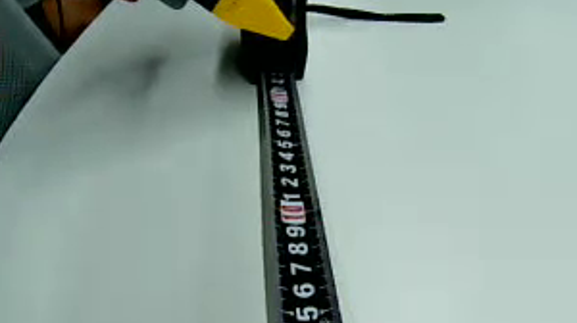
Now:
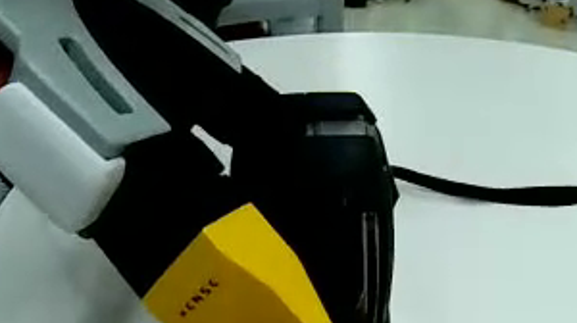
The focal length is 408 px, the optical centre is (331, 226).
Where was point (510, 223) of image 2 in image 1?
[392, 31]
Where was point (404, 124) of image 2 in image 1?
out of view
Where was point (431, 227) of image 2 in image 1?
[342, 32]
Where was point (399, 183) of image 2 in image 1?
[325, 18]
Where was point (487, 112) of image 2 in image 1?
out of view
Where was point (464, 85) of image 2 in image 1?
out of view
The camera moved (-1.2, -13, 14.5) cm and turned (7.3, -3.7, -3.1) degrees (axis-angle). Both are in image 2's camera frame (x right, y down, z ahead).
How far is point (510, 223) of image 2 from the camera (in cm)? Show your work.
In image 1: (392, 31)
Lens distortion: too large to triangulate
Estimated depth: about 21.0 cm
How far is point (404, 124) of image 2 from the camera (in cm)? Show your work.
In image 1: out of view, so can't triangulate
Estimated depth: about 28.8 cm
